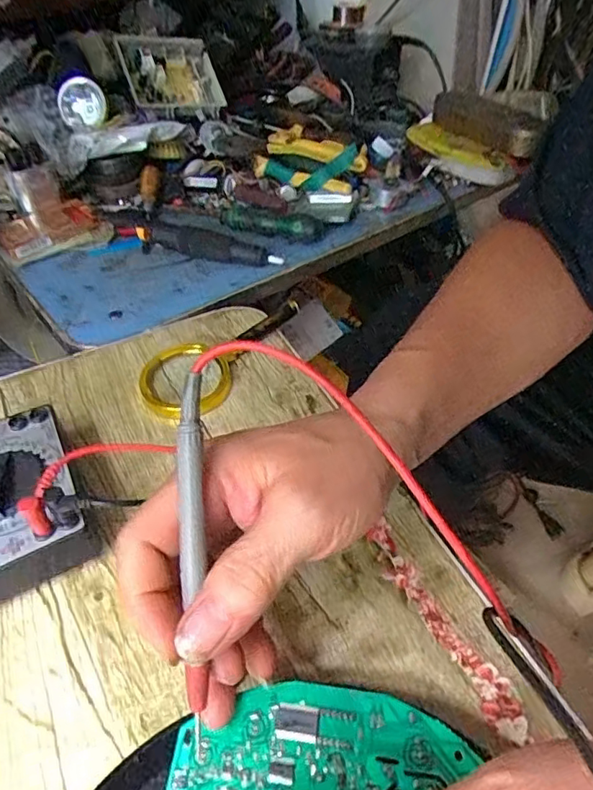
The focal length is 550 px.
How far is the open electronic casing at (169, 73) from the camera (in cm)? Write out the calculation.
Edge pixels: (113, 36), (226, 106)
Real size ≈ 17.3 cm
Size in the image = √((226 − 113)² + (106 − 36)²) = 133 px
Distance = focal length × real size / size in the image = 550 × 17.3 / 133 = 71.5 cm
